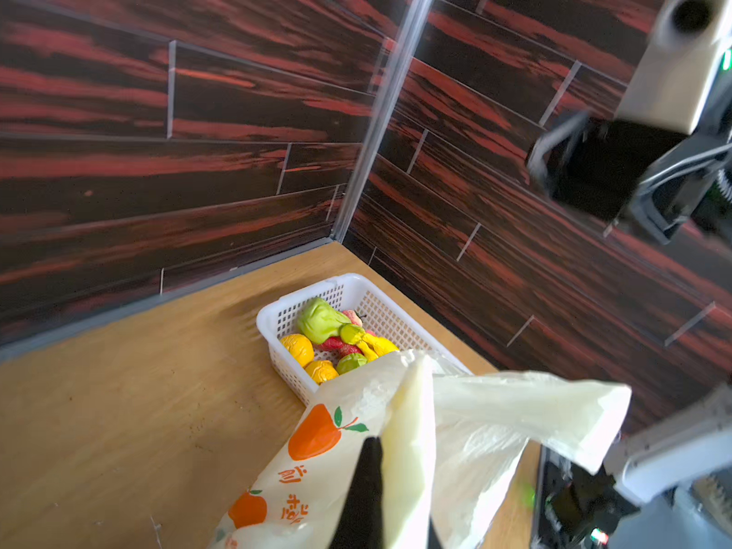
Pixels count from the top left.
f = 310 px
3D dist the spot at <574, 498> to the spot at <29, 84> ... 85.1 cm
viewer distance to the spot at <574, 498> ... 47.7 cm
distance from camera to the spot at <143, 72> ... 37.8 cm
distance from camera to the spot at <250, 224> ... 66.3 cm
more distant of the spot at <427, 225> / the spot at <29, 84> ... The spot at <427, 225>
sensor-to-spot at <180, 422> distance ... 42.9 cm
